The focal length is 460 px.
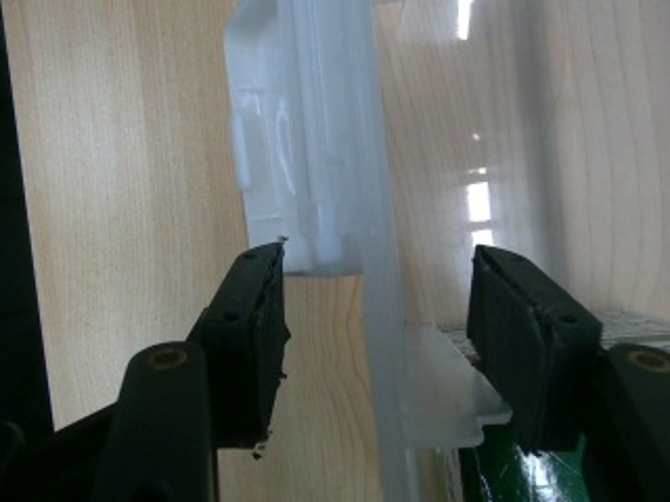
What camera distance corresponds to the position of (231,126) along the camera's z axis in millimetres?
168

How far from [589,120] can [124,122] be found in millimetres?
172

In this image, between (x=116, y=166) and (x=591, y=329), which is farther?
(x=116, y=166)

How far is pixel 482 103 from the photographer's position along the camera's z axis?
0.164m

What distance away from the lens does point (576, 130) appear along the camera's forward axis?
0.162 m

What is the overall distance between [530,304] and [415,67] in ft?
0.382

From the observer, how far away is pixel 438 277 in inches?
6.57

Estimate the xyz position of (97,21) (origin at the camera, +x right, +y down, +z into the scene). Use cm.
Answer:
(-9.1, -8.8, 17.3)

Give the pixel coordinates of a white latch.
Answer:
[281,137]

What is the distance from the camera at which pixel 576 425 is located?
0.071m

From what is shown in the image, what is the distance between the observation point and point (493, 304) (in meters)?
0.091

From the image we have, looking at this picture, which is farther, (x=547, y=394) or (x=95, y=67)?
(x=95, y=67)

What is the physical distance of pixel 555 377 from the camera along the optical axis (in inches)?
2.75

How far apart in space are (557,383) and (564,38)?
5.59 inches

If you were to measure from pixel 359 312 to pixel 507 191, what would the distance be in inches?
2.76

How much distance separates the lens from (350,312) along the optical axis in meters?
0.170

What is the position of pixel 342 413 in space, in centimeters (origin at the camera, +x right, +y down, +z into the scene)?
(0.3, 6.1, 17.1)

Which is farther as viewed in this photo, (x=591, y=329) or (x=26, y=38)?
(x=26, y=38)
